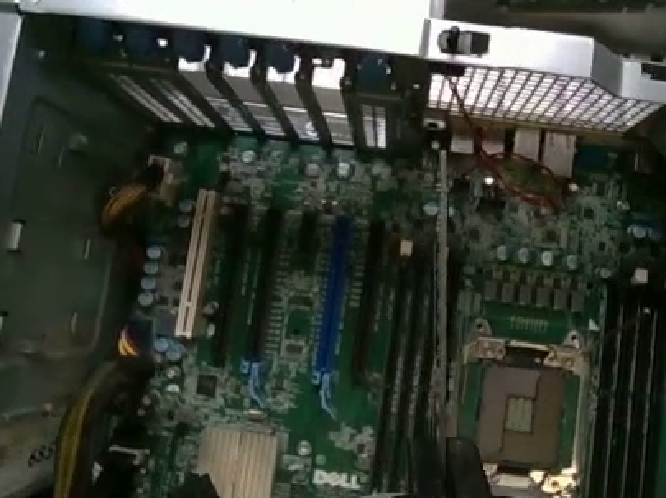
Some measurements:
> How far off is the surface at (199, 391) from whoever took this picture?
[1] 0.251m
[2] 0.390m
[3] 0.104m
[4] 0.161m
2
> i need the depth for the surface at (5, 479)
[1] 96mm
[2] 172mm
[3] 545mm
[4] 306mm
4
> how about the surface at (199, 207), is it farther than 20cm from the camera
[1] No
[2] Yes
2
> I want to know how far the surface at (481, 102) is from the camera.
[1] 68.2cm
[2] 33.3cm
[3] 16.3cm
2
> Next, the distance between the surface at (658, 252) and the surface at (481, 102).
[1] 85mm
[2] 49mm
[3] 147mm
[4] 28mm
3
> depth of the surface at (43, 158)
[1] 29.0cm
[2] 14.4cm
1
